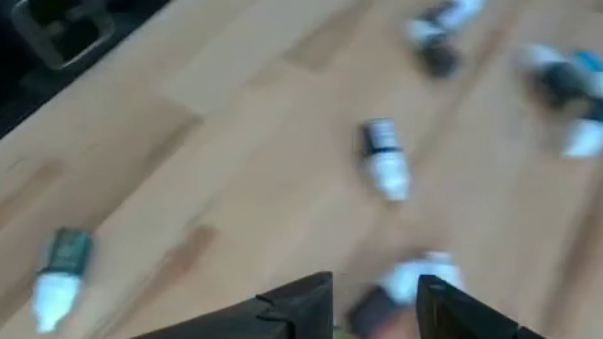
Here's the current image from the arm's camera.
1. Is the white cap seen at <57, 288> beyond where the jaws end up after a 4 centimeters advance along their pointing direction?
yes
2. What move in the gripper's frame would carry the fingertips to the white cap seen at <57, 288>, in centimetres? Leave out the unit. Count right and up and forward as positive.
(-14.1, -4.1, 7.1)
